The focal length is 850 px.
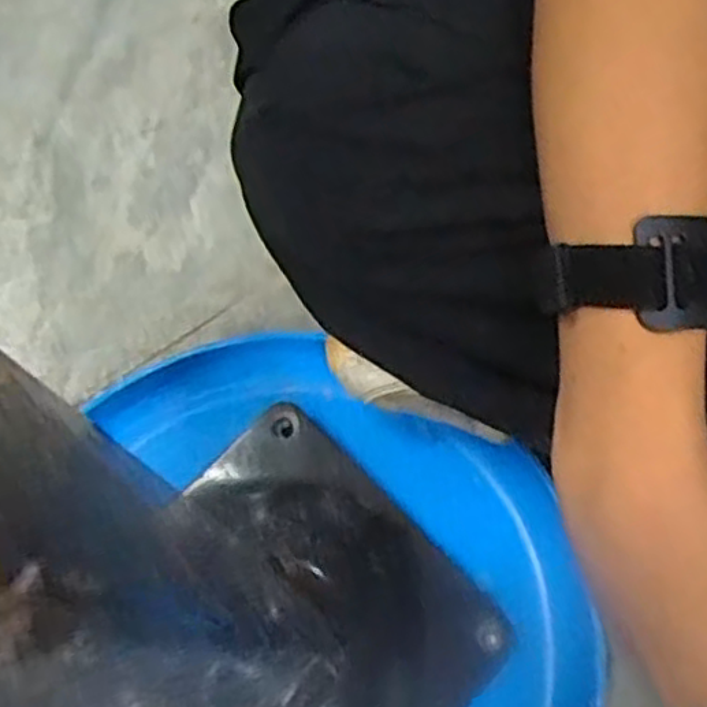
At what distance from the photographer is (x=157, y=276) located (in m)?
0.508

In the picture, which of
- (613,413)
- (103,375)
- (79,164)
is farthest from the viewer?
(79,164)

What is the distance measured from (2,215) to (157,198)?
9.2 centimetres

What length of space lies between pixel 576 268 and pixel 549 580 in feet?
0.662

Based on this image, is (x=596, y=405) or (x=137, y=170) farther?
(x=137, y=170)

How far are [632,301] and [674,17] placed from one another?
9.5cm

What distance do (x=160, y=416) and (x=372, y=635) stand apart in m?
0.155

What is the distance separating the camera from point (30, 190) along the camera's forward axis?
0.530 meters

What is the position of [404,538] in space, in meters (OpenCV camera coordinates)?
(0.026, 0.087, 0.424)

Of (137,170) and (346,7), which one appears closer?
(346,7)

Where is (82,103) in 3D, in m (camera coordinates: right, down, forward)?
(-0.173, -0.163, 0.551)

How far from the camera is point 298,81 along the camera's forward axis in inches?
12.07

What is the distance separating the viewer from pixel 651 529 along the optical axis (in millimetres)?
258

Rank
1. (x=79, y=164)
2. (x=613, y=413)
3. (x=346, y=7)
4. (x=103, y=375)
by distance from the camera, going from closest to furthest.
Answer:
(x=613, y=413) < (x=346, y=7) < (x=103, y=375) < (x=79, y=164)

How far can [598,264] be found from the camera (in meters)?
0.264

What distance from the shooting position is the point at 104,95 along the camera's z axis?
551mm

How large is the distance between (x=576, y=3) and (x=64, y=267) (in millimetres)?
347

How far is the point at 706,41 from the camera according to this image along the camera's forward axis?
263 millimetres

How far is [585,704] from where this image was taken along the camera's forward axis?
394 millimetres

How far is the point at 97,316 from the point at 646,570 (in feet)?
1.133

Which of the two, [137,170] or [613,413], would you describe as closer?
[613,413]

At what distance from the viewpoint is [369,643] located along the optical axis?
403 mm

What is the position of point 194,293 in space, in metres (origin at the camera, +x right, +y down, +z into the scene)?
(-0.090, -0.037, 0.503)
